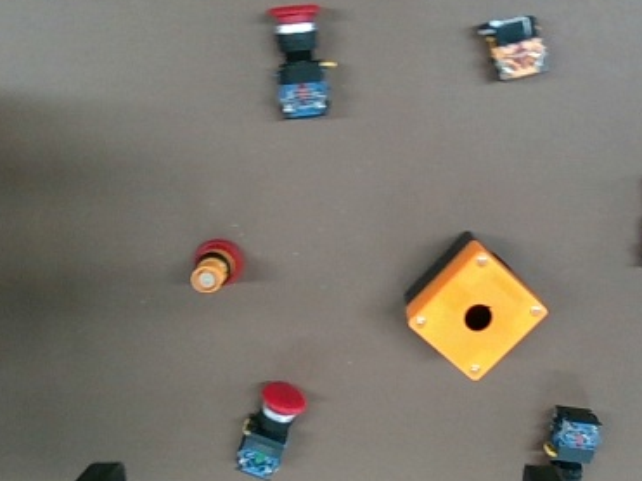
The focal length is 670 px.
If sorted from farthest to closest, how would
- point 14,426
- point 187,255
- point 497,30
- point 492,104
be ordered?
1. point 14,426
2. point 187,255
3. point 492,104
4. point 497,30

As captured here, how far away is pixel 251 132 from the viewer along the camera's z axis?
52.4cm

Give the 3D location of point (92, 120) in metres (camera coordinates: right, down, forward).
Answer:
(-0.172, -0.091, 0.528)

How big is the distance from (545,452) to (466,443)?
7.3 centimetres

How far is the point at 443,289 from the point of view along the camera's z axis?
485mm

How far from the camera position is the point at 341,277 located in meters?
0.551

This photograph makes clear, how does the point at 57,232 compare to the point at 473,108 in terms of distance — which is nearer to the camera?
the point at 473,108

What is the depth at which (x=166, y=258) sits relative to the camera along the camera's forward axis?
0.554m

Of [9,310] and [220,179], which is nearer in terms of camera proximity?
[220,179]

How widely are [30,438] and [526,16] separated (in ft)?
1.763

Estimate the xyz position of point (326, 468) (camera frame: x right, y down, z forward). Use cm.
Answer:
(0.5, 20.4, 59.8)

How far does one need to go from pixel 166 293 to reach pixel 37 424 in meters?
0.172

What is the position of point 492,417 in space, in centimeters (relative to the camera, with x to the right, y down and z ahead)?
(15.1, 15.7, 57.7)

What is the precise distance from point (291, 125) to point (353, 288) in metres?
0.140

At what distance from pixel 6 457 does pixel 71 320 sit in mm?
149

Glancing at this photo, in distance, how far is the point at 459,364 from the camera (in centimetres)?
49.8

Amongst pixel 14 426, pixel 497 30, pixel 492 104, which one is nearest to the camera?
pixel 497 30

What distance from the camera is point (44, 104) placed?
527mm

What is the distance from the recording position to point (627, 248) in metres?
0.531

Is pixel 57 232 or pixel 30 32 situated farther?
pixel 57 232

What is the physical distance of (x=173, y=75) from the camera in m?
0.516

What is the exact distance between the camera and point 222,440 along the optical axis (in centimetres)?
59.5

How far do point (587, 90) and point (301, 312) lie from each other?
0.941 feet
